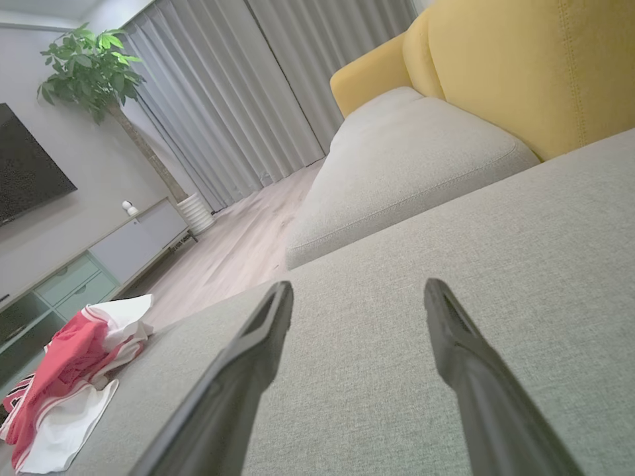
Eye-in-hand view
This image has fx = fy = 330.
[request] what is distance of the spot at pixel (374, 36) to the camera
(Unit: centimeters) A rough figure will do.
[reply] around 338cm
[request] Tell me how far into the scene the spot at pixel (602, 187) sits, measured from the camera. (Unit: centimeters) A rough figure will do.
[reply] around 28cm
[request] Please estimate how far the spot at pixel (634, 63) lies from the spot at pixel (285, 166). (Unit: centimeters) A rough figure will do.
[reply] around 382cm
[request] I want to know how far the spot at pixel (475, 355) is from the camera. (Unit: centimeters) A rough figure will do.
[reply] around 7cm
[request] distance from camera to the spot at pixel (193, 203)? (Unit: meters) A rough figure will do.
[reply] around 3.63m
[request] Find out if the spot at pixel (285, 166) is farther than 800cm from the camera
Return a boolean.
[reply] false
